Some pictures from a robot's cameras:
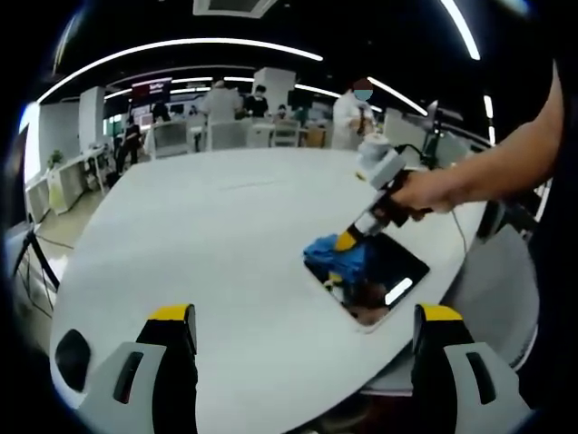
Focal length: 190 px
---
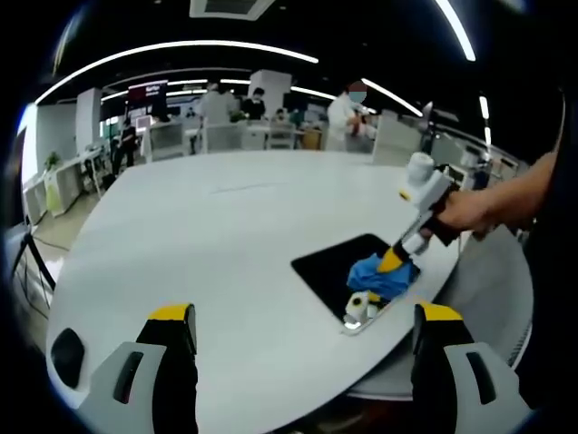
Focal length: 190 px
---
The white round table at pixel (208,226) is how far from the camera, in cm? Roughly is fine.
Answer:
roughly 41 cm
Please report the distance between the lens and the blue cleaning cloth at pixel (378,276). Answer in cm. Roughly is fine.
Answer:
roughly 28 cm
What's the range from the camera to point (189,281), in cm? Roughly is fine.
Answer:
roughly 27 cm
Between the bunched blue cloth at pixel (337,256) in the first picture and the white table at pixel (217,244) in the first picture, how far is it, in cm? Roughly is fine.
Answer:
roughly 22 cm
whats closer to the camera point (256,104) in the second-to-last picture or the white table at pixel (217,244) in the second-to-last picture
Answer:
the white table at pixel (217,244) in the second-to-last picture
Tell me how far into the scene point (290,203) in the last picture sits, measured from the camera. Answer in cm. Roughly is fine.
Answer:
roughly 56 cm
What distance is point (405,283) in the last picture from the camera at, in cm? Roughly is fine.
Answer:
roughly 26 cm
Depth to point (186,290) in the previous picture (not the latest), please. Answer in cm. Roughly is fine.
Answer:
roughly 25 cm
